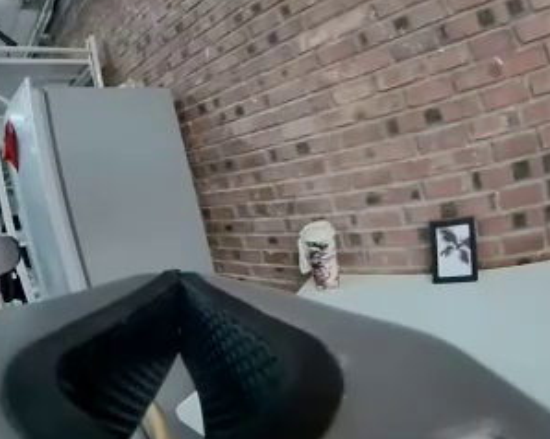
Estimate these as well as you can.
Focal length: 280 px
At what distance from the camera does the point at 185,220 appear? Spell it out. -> Ninety-five centimetres
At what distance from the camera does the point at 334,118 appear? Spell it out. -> Seventy-four centimetres
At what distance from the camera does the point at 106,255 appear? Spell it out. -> Sixty-nine centimetres
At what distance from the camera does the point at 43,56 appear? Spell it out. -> Ninety-six centimetres
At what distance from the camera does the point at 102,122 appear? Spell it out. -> Sixty-six centimetres
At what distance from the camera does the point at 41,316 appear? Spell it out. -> Six centimetres
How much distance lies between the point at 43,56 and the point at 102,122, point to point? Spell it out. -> Ninety-seven centimetres
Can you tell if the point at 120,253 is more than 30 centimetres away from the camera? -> Yes
